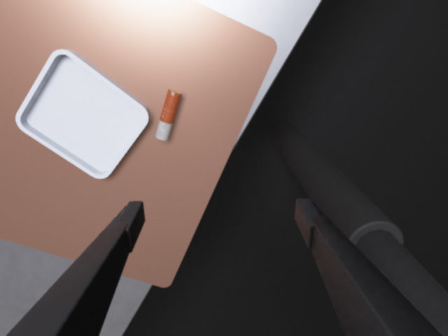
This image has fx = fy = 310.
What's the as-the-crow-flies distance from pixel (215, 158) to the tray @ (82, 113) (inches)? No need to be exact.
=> 7
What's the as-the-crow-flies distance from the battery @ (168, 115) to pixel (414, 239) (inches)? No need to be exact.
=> 51
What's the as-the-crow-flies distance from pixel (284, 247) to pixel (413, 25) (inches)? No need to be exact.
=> 36
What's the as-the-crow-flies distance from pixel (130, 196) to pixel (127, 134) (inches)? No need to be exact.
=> 4
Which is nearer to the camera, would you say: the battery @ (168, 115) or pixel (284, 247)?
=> battery @ (168, 115)
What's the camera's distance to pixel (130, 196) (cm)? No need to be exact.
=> 45
